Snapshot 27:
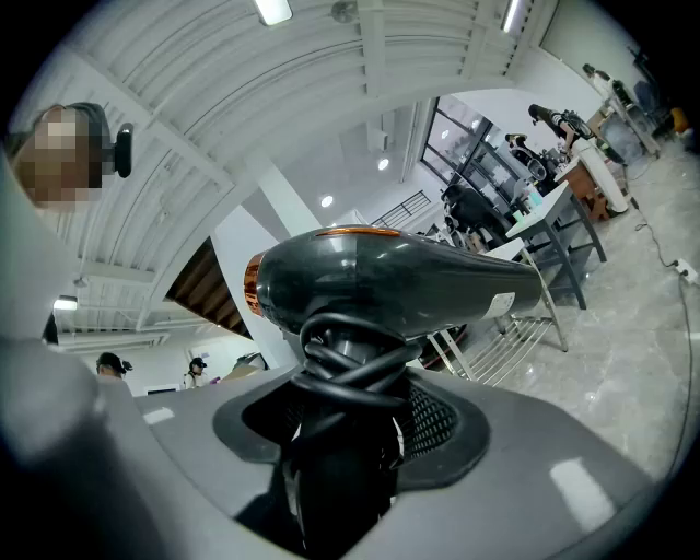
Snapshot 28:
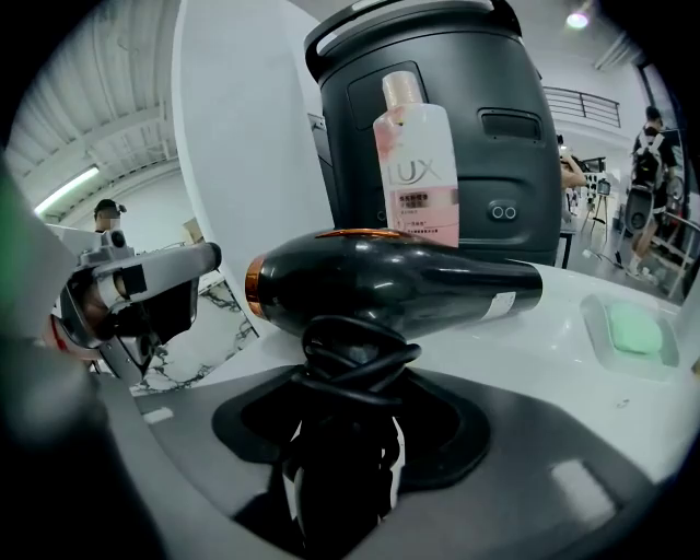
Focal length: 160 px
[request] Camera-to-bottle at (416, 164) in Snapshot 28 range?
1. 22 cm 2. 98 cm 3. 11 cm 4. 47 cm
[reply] 3
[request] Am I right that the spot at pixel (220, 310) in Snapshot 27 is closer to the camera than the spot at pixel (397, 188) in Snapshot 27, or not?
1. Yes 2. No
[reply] 1
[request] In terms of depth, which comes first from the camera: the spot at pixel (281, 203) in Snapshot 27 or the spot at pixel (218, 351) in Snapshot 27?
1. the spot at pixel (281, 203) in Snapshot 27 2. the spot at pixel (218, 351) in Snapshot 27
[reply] 1
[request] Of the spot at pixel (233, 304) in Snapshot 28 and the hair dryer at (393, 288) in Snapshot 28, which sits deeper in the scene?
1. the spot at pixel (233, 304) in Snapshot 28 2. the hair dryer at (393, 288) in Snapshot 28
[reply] 1
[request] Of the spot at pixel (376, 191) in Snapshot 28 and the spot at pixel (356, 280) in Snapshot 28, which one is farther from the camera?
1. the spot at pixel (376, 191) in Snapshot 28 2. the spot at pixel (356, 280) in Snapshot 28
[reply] 1
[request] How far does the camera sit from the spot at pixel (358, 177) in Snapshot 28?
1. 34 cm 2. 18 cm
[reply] 1
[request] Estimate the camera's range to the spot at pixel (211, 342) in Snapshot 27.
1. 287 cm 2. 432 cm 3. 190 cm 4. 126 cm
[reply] 1
